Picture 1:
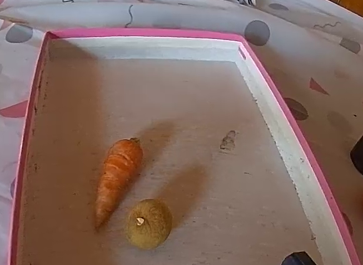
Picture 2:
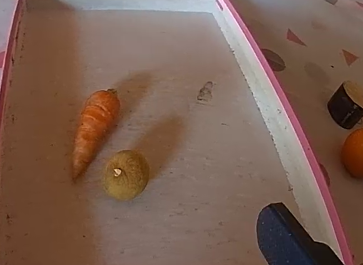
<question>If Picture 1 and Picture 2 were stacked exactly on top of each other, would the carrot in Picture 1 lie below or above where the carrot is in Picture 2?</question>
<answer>Below</answer>
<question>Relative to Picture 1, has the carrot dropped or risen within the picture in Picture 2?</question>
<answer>Risen</answer>
